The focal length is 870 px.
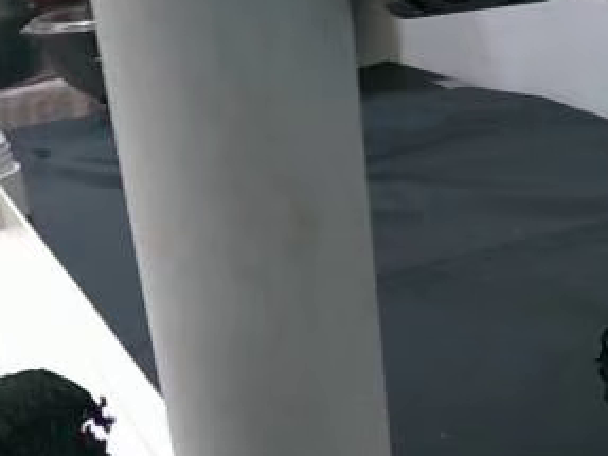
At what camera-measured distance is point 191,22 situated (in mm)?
105

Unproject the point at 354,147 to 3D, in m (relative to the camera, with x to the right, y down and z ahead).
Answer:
(0.007, -0.011, 0.117)

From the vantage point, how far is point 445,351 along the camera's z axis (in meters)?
0.320

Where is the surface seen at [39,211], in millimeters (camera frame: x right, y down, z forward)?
(-160, -10, 524)

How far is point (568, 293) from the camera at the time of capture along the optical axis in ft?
1.182

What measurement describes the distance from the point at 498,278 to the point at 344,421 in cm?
27.3

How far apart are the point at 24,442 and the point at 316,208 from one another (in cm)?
4.9

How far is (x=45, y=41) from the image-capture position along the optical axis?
881 millimetres

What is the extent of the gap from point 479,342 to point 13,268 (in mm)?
250

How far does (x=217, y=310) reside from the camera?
0.114m

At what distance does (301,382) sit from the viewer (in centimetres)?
11.7

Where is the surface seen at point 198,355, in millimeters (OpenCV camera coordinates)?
(-15, 17, 118)

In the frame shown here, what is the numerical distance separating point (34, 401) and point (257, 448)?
0.134 feet

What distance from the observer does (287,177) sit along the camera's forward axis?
110mm

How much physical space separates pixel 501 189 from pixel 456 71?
341 mm

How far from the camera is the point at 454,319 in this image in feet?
1.131

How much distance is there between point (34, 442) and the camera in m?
0.081
